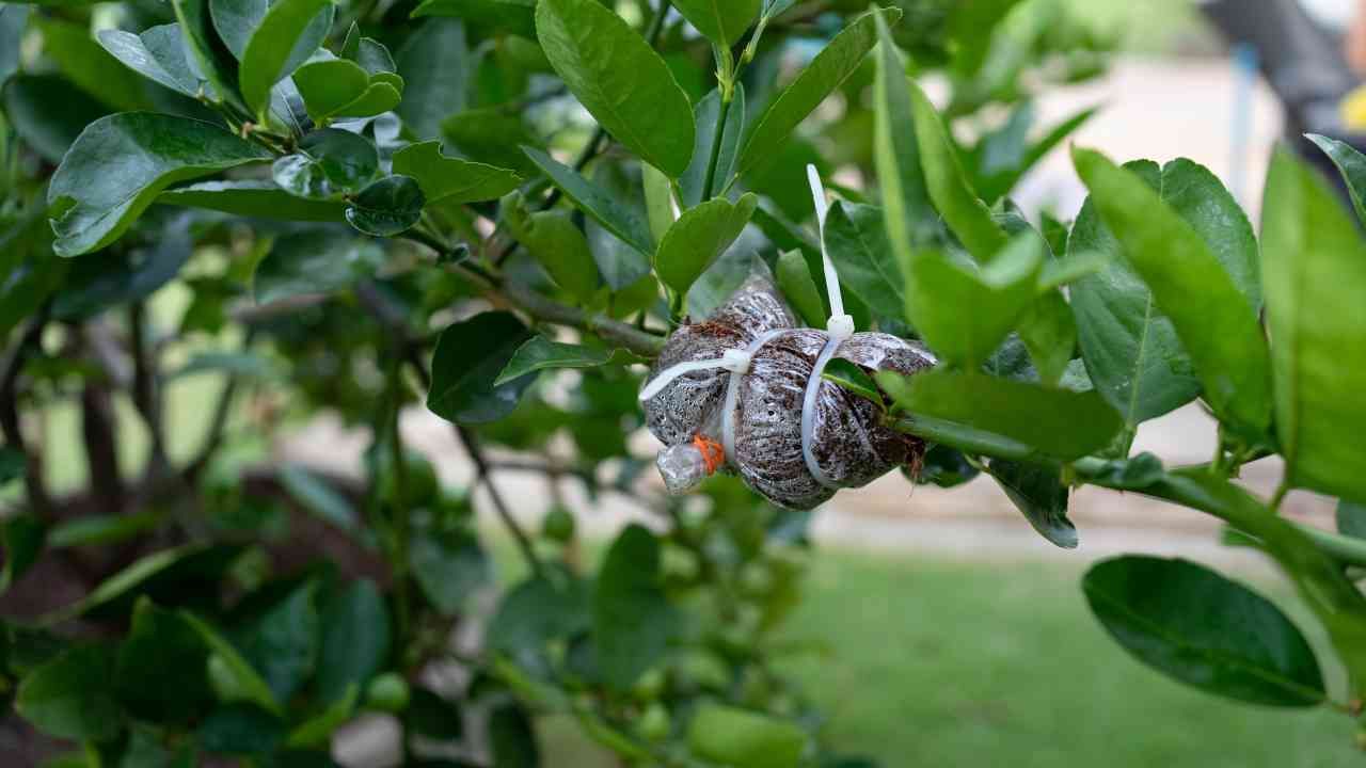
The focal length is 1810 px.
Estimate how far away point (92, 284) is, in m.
0.923
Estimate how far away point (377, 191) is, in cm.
64.4
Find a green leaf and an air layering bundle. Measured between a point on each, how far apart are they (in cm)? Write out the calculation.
Green leaf: at (1187, 294), depth ≈ 54.3 cm
Air layering bundle: at (775, 398), depth ≈ 62.8 cm
Gap in the image plane ≈ 12.3 cm
Depth gap = 62.8 - 54.3 = 8.5 cm
Straight-line distance = sqrt(gap in the image plane^2 + depth gap^2) = sqrt(12.3^2 + 8.5^2) = 15.0 cm
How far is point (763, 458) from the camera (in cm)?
63.0
